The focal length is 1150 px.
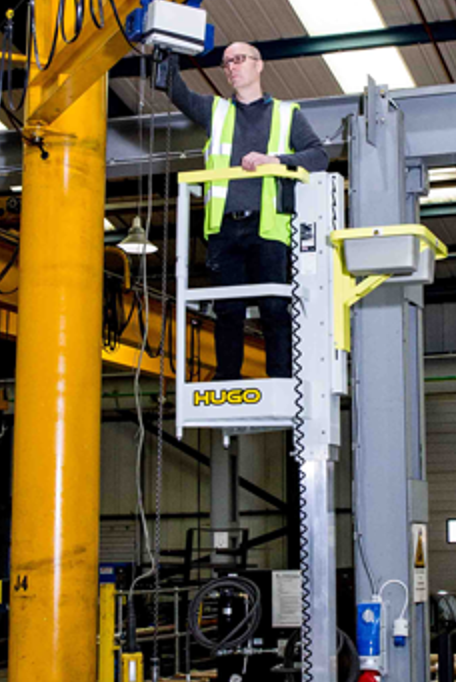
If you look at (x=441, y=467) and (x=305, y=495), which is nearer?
(x=305, y=495)

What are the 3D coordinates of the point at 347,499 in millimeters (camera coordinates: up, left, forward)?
(-2737, -2063, 19728)

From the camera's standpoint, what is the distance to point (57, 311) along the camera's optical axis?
249 inches

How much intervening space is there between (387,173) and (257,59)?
1.28m

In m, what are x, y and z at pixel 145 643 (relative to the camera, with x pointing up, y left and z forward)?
(-3.63, 1.01, 13.66)

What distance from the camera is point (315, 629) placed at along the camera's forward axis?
433 cm

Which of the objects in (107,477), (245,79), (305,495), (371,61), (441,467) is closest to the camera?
(305,495)

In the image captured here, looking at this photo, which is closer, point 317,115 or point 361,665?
point 361,665

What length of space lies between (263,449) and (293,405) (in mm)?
16172

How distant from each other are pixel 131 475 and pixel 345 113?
49.2 ft

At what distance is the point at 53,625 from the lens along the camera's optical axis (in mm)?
6003

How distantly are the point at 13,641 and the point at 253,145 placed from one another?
290 cm

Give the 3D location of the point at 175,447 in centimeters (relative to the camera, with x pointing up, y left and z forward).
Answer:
(-193, 97, 2090)

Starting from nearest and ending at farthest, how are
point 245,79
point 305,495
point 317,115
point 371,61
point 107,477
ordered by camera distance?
point 305,495 < point 245,79 < point 317,115 < point 371,61 < point 107,477

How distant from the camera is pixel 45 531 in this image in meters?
6.11

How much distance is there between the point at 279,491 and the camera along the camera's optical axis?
2056cm

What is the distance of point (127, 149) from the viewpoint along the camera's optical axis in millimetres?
7372

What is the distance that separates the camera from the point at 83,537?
245 inches

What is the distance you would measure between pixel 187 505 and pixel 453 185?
1062 cm

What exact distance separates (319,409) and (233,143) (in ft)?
4.98

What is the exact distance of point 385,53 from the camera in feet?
33.6

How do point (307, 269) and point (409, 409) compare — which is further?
point (409, 409)

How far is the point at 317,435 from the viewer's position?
447 centimetres
